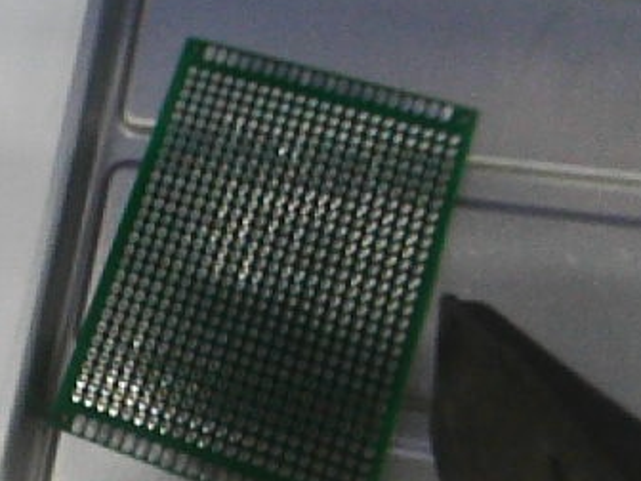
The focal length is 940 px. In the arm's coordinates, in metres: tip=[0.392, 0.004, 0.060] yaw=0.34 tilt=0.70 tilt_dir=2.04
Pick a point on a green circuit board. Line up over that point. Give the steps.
Green circuit board: pixel (241, 361)
Where the gripper would land: (249, 404)
Gap right in the image ≈ -0.001 m
Gap up in the image ≈ 0.008 m
Image right, in the arm's axes = (cos(yaw), sin(yaw)) = (cos(0.34), sin(0.34)) = (0.943, 0.333)
Image up, in the arm's axes = (-sin(yaw), cos(yaw)) = (-0.333, 0.943)
Move = gap right × image right + gap up × image up = -0.001 × (0.943, 0.333) + 0.008 × (-0.333, 0.943) = (-0.004, 0.007) m
Goal = tip + move = (0.392, 0.004) + (-0.004, 0.007) = (0.388, 0.011) m
Length of the move = √((-0.004)² + 0.007²) = 0.008 m
Lined up already (within 0.02 m)? 0.008 < 0.02, so yes
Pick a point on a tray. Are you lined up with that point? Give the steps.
Tray: pixel (626, 56)
Where the gripper would land: (249, 404)
Gap right in the image ≈ 0.074 m
Gap up in the image ≈ 0.063 m
Image right, in the arm's axes = (cos(yaw), sin(yaw)) = (cos(0.34), sin(0.34)) = (0.943, 0.333)
Image up, in the arm's axes = (-sin(yaw), cos(yaw)) = (-0.333, 0.943)
Move = gap right × image right + gap up × image up = 0.074 × (0.943, 0.333) + 0.063 × (-0.333, 0.943) = (0.049, 0.084) m
Goal = tip + move = (0.392, 0.004) + (0.049, 0.084) = (0.441, 0.088) m
Length of the move = √(0.049² + 0.084²) = 0.097 m
Lined up (within 0.02 m)? 0.097 ≥ 0.02, so no
